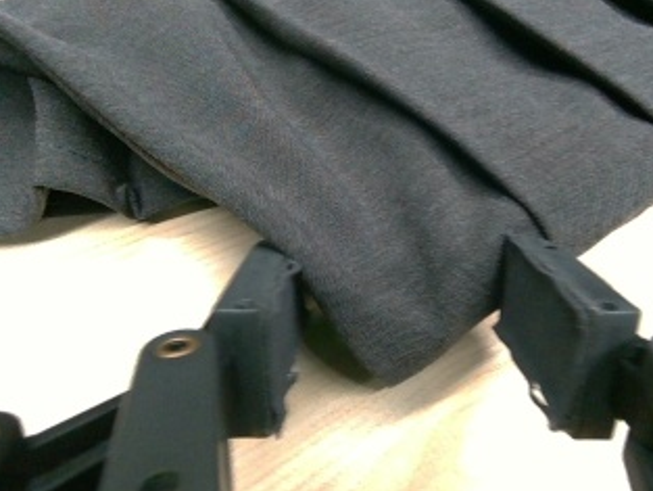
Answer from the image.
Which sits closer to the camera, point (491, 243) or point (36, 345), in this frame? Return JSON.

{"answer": "point (491, 243)"}

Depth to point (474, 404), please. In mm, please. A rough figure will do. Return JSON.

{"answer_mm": 126}

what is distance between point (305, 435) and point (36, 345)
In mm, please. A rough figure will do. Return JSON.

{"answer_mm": 79}

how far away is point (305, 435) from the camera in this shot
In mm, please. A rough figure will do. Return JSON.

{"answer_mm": 121}

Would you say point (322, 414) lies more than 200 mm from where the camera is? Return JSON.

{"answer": false}

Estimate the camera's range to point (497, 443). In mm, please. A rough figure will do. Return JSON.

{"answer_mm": 122}

